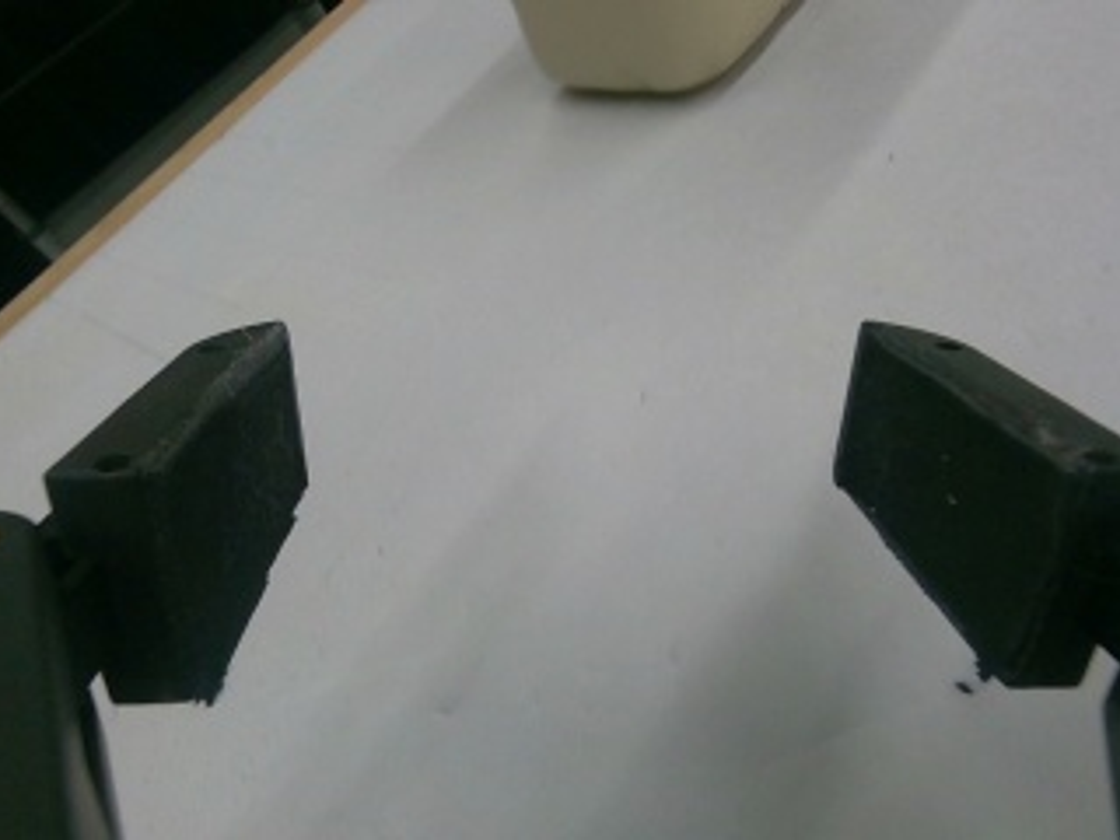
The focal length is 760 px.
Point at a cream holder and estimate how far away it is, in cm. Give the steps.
Location: (649, 43)
Endpoints: (530, 47), (754, 47)
Size in pixels = 754 - 530 = 224 px
True size: about 7.2 cm
Distance = focal length * true size / size in pixels = 760 * 7.2 / 224 = 24.4 cm
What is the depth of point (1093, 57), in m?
0.18
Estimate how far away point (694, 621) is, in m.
0.14
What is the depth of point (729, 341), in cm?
17.5
